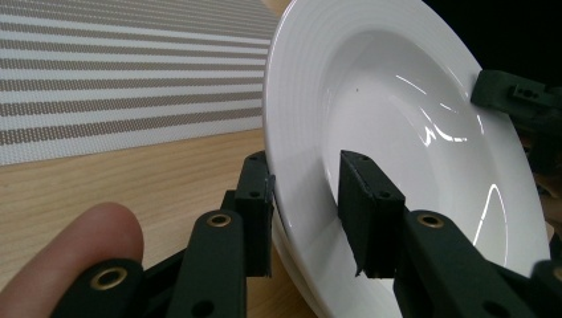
depth of pixel column 178, row 237
(Unit: inches)
Answer:
6.5
What's the z-distance of pixel column 362, row 229 from the camera (inches)?
Answer:
3.0
What's the distance from my viewpoint to pixel column 420, row 127 (inches)?
Answer:
7.6
Determine whether pixel column 257, row 127 is positioned farther from the camera than pixel column 93, row 113. Write 1 for yes and 0 for no.
Answer:
1
Find the distance between pixel column 399, row 153 and the camera. (Unit: inches)
Answer:
6.9
